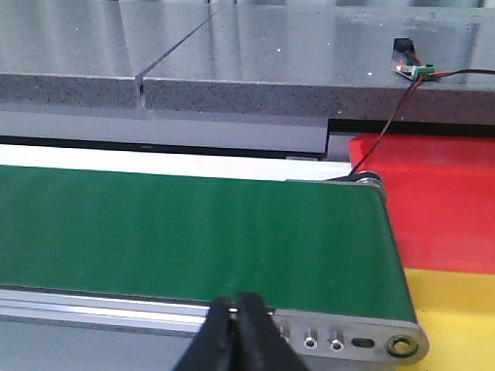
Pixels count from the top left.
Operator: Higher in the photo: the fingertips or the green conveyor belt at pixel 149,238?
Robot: the green conveyor belt at pixel 149,238
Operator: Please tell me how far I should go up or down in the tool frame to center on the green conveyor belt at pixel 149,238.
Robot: down: 6.3 cm
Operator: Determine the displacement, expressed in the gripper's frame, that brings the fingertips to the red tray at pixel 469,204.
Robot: right: 23.1 cm / down: 10.1 cm / forward: 35.3 cm
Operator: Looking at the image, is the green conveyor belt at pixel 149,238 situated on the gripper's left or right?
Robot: left
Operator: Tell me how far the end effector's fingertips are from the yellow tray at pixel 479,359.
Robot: 26.2 cm
